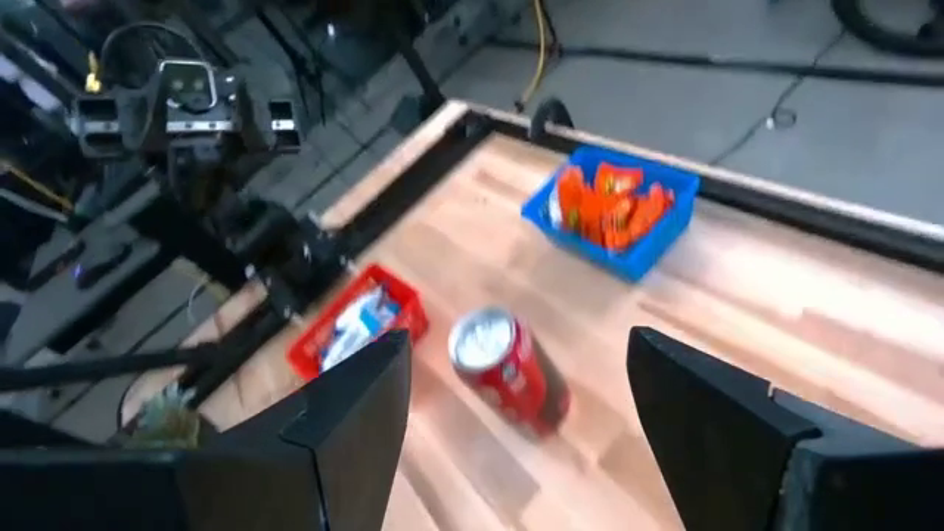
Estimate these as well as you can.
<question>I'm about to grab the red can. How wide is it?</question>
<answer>Approx. 5.6 cm</answer>
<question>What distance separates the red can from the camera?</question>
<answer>Approx. 34.1 cm</answer>
